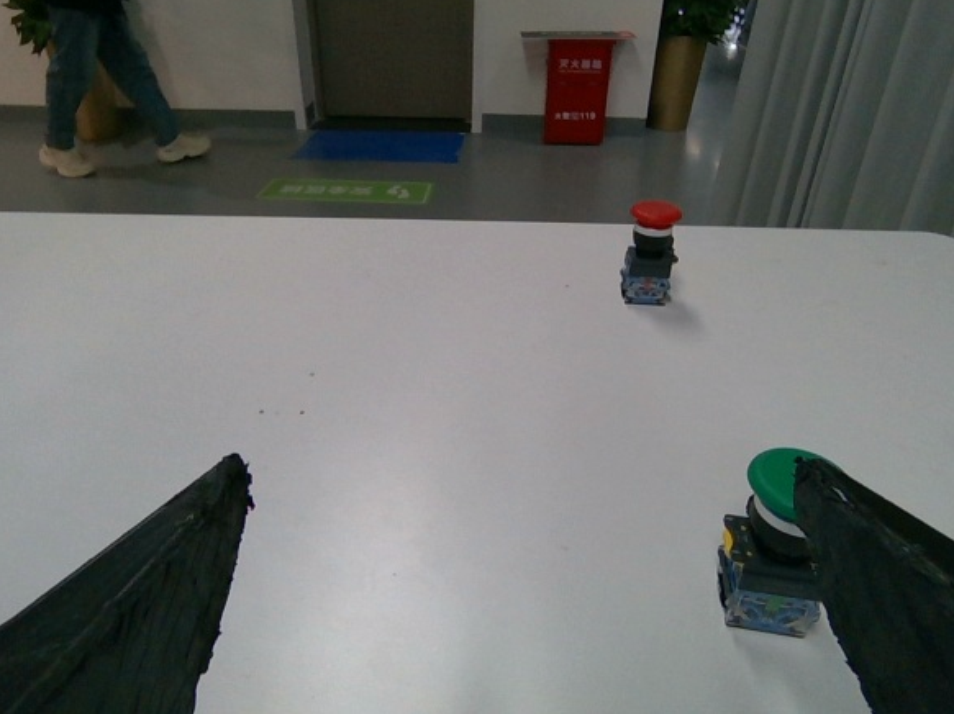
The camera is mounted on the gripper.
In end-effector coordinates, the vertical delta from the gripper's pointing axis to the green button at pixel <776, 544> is 5 inches down.
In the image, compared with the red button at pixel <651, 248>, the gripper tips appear lower.
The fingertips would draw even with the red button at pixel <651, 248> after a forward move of 15 inches.
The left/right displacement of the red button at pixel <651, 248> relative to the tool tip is 5 inches to the right.
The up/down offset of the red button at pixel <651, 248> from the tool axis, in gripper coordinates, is 5 inches down.
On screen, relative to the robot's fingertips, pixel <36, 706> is lower.
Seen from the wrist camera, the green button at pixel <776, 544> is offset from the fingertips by 4 inches to the right.
